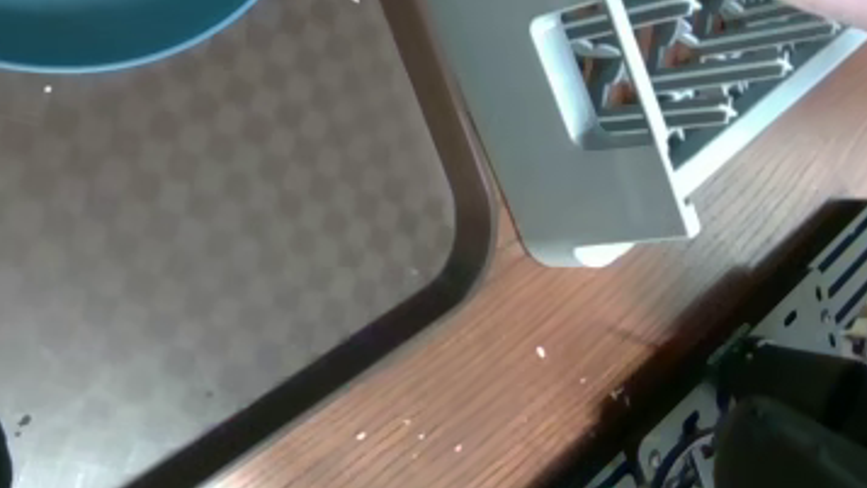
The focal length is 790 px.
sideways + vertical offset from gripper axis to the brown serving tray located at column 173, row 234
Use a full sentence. To center the brown serving tray located at column 173, row 234 on the tool axis, the gripper moves 7.2cm to the left and 9.2cm down.
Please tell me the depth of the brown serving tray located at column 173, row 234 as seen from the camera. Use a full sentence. Along the camera's viewing axis, the brown serving tray located at column 173, row 234 is 31.3cm out.
